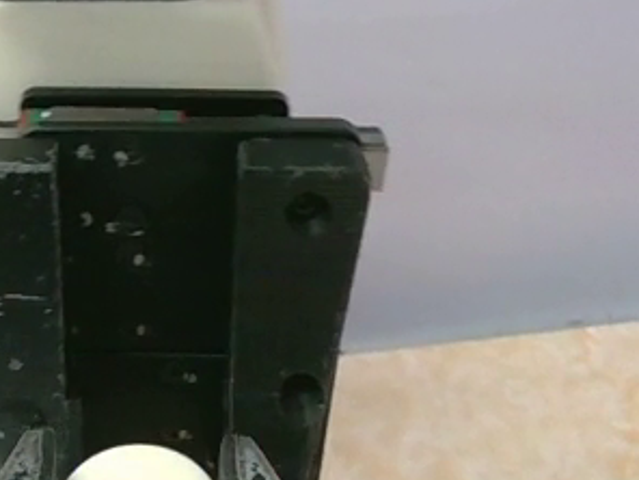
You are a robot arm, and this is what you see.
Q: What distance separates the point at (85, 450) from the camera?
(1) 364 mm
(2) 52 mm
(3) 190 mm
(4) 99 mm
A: 3
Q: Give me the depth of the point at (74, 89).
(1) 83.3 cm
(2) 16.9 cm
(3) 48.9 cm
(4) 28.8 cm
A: 2
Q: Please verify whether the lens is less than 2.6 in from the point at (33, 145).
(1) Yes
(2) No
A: 2
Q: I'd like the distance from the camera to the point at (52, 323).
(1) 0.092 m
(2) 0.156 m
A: 2
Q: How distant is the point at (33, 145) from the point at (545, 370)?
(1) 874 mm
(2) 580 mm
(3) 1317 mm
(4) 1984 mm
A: 2
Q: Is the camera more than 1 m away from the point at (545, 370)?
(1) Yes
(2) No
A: 2
